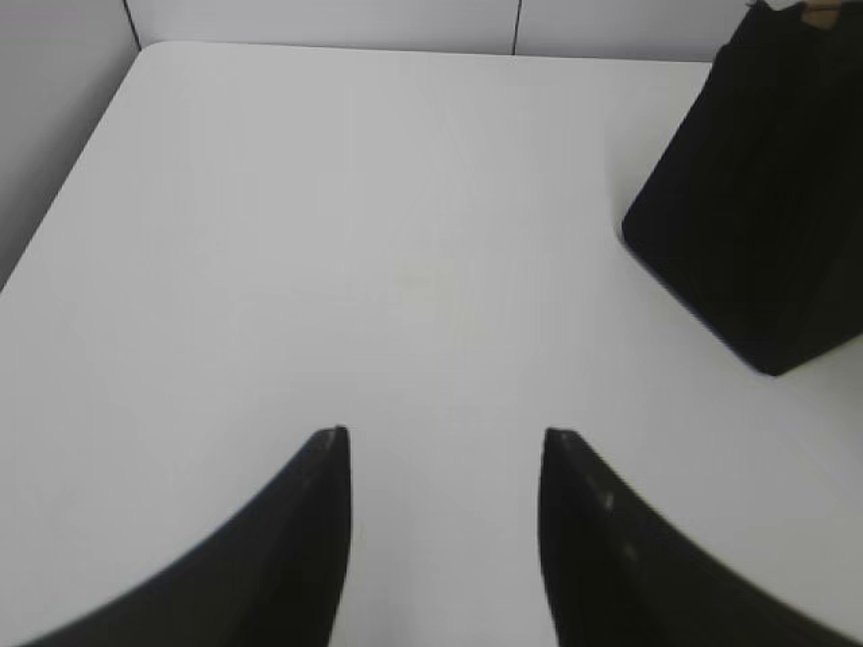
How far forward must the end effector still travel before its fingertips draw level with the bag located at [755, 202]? 28.9 centimeters
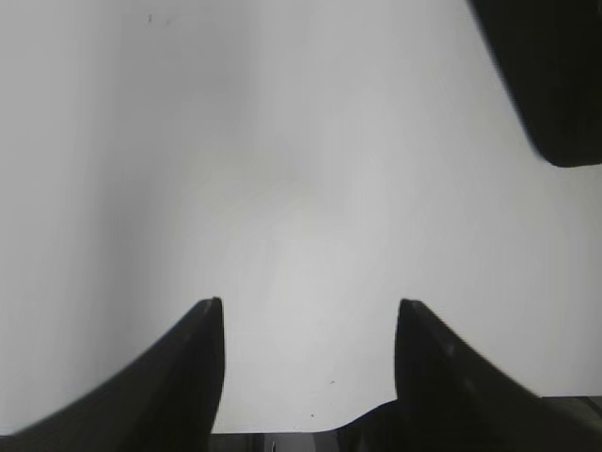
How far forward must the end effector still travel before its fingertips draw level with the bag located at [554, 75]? 16.2 centimeters
